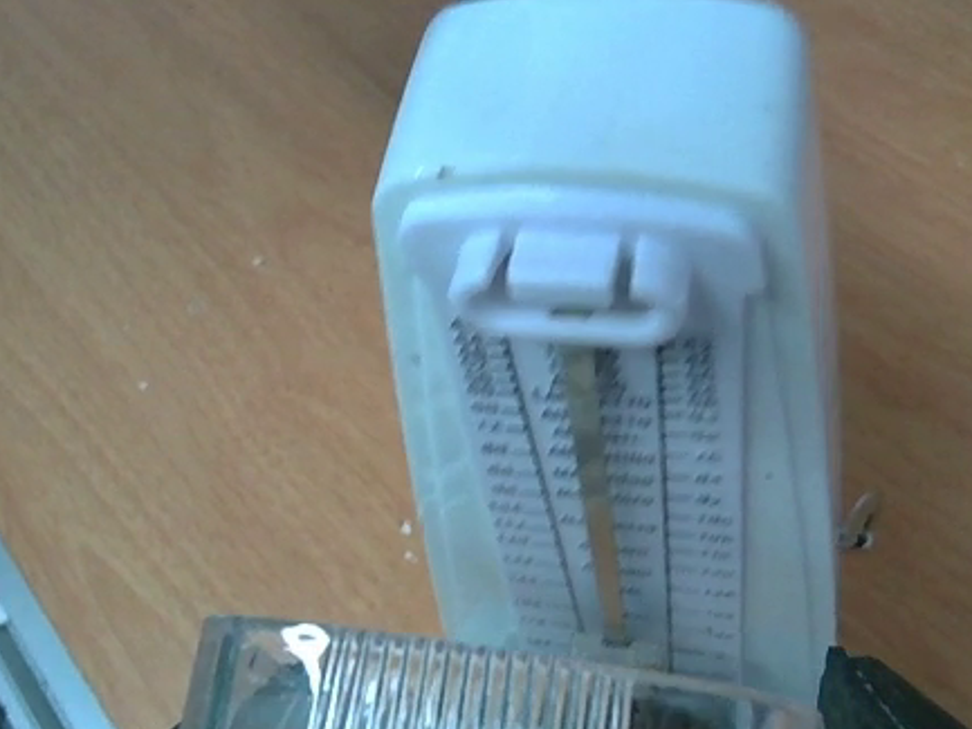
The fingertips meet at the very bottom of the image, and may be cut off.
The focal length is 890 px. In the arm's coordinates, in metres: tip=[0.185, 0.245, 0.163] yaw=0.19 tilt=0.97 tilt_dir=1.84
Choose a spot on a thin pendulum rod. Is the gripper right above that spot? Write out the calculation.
Thin pendulum rod: pixel (591, 490)
Spot straight below the gripper: (567, 705)
Error right in the image: about 0.003 m
Error up in the image: about 0.023 m
Image right, in the arm's axes = (cos(yaw), sin(yaw)) = (cos(0.19), sin(0.19)) = (0.982, 0.189)
Image up, in the arm's axes = (-sin(yaw), cos(yaw)) = (-0.189, 0.982)
Move = error right * image right + error up * image up = 0.003 * (0.982, 0.189) + 0.023 * (-0.189, 0.982) = (-0.001, 0.023) m
New position = tip + move = (0.185, 0.245) + (-0.001, 0.023) = (0.184, 0.268) m
Length of the move = sqrt((-0.001)^2 + 0.023^2) = 0.023 m
Lined up (within 0.02 m)? 0.023 >= 0.02, so no
